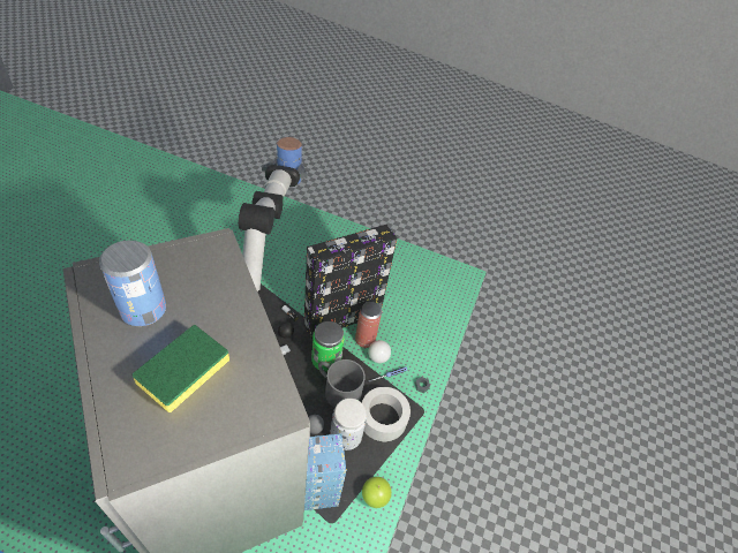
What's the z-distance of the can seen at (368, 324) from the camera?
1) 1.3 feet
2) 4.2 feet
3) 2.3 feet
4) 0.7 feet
2)
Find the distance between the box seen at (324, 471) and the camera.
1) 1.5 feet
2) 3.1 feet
2)
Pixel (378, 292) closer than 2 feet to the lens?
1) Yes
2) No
2)
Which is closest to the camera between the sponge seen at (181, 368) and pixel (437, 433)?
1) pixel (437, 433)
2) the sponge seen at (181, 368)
2)
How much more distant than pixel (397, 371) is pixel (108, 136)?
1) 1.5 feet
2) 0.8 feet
1)
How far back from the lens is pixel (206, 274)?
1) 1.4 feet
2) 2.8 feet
2)
